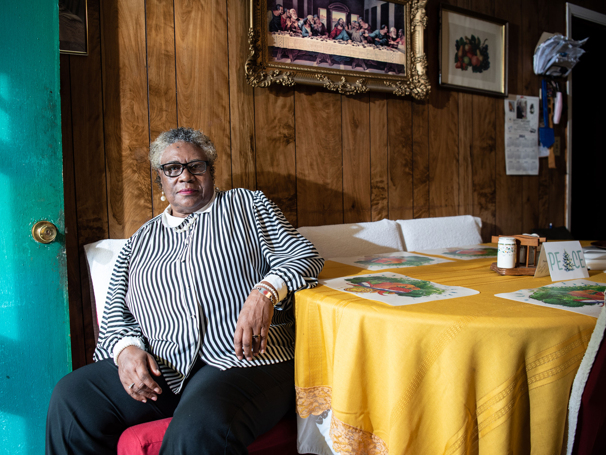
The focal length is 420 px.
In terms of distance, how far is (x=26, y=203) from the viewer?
1.36 metres

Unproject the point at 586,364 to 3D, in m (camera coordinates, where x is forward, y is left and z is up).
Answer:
(0.77, -0.51, -0.24)

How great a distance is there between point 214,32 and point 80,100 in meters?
0.62

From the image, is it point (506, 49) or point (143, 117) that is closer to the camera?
point (143, 117)

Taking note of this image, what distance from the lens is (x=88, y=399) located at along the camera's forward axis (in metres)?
1.13

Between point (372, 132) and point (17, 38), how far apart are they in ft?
5.11

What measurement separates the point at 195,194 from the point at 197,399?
65 centimetres

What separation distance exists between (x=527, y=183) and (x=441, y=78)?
1.04 meters

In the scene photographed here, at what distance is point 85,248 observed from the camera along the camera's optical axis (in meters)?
1.57

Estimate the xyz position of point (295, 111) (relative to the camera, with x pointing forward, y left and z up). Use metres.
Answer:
(1.98, 0.04, 0.55)

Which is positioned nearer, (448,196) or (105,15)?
(105,15)

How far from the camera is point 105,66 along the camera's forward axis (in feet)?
5.25

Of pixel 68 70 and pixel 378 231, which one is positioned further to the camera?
pixel 378 231

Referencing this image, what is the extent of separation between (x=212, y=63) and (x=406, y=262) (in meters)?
1.17

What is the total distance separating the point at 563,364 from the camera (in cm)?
83

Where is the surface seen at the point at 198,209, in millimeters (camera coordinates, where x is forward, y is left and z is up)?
(1420, 357, 62)

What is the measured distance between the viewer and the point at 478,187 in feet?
8.63

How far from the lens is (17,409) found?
1.36 metres

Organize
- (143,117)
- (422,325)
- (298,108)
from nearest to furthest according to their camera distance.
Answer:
(422,325)
(143,117)
(298,108)

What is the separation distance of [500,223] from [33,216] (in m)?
2.58

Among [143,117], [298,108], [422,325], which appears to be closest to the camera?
[422,325]

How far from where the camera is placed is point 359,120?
7.05 feet

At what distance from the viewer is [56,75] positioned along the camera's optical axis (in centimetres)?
138
